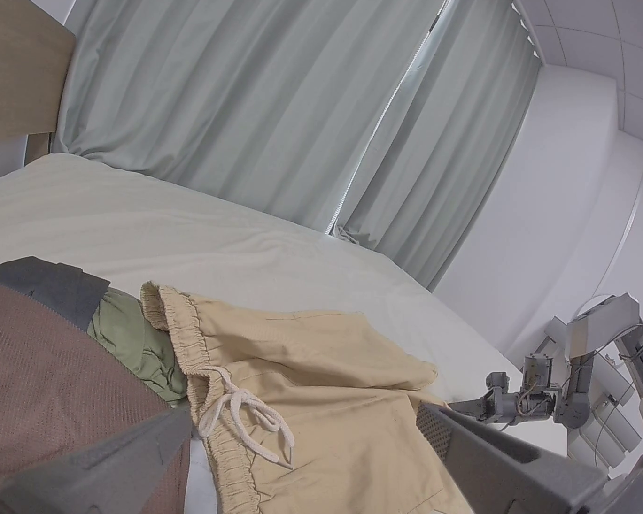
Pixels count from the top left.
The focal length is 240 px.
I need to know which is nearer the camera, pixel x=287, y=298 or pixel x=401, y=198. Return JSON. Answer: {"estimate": "pixel x=287, y=298"}
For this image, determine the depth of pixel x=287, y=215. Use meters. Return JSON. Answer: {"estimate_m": 1.30}
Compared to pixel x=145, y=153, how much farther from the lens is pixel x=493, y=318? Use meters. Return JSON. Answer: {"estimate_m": 0.96}
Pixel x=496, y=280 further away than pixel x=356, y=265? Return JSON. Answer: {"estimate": true}
